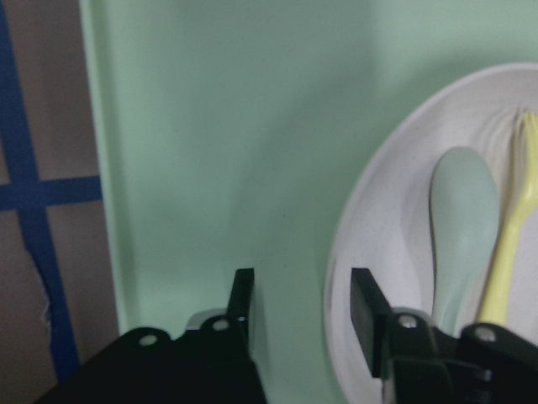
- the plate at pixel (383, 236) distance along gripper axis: 3.0 centimeters
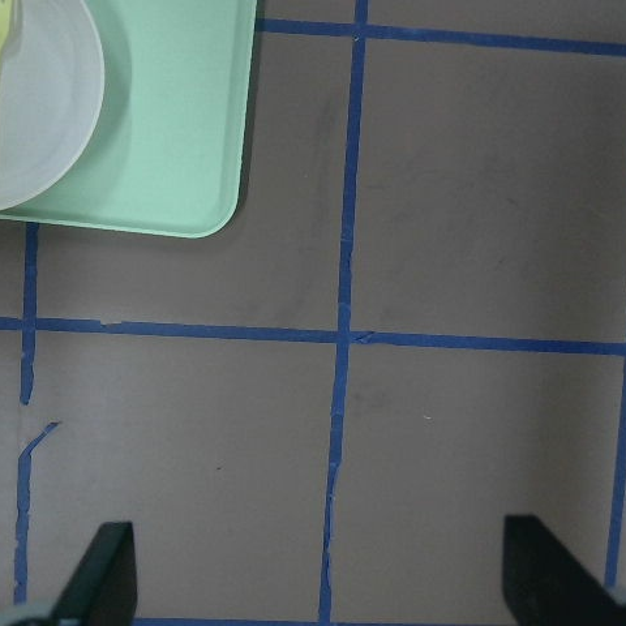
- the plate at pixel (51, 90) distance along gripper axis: 31.7 centimeters
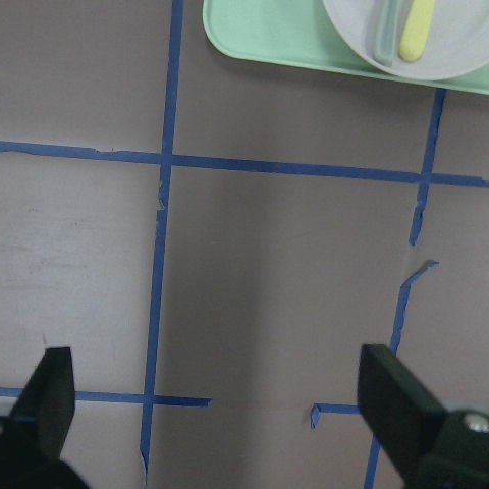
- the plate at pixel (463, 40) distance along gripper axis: 29.2 centimeters
